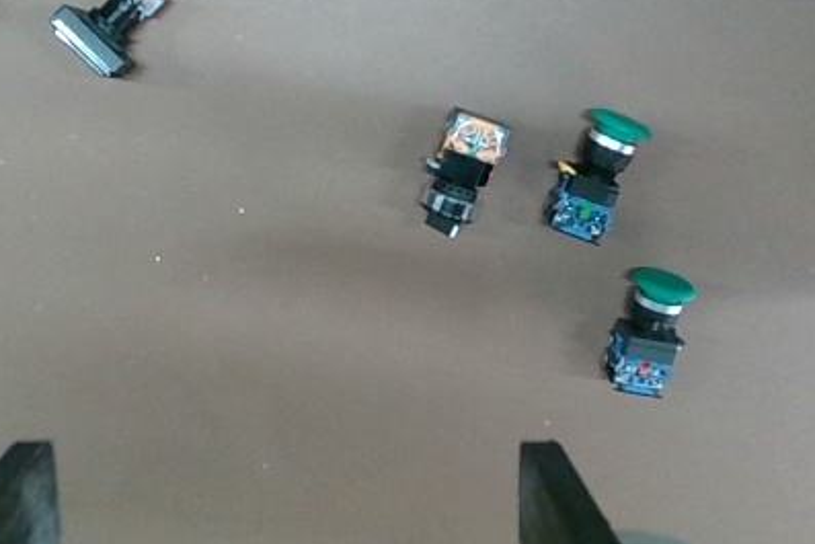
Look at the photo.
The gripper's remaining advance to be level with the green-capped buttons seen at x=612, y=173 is 32 centimeters.
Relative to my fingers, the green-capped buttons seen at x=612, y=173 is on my right.
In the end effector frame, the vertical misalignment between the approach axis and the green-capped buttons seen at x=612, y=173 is 3 centimeters up.
